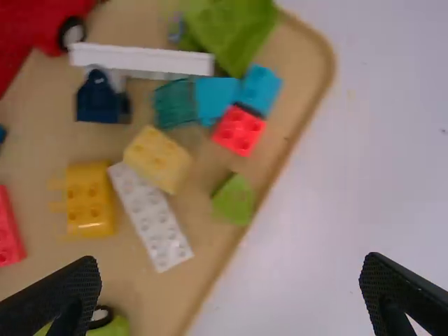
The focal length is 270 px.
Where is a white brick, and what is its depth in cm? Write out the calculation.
Pixel: (152, 218)
Endpoints: (123, 162), (177, 264)
Apparent size = √((177 − 123)² + (264 − 162)²) = 115 px
True size ≈ 9.7 cm
Depth = focal length × true size ÷ apparent size = 270 × 9.7 ÷ 115 = 22.8 cm
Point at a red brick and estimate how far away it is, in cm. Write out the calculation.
Pixel: (238, 129)
Endpoints: (220, 120), (257, 141)
Apparent size = √((257 − 220)² + (141 − 120)²) = 43 px
True size ≈ 3.3 cm
Depth = focal length × true size ÷ apparent size = 270 × 3.3 ÷ 43 = 20.7 cm
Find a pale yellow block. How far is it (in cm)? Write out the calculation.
Pixel: (157, 159)
Endpoints: (133, 140), (185, 178)
Apparent size = √((185 − 133)² + (178 − 140)²) = 64 px
True size ≈ 5.1 cm
Depth = focal length × true size ÷ apparent size = 270 × 5.1 ÷ 64 = 21.5 cm
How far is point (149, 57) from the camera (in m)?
0.192
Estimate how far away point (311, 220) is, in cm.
24.3
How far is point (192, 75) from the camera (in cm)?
20.4
